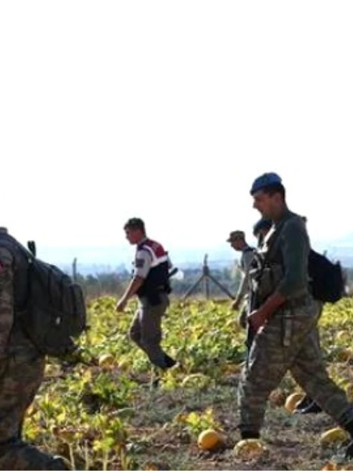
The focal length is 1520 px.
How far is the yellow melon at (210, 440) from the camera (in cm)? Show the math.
Opposite edges: (196, 439), (224, 439)
Physical span ≈ 18.3 cm
Apparent span = 224 − 196 = 28 px
Distance from the camera = focal length × physical span / apparent span = 1520 × 18.3 / 28 = 993.4 cm
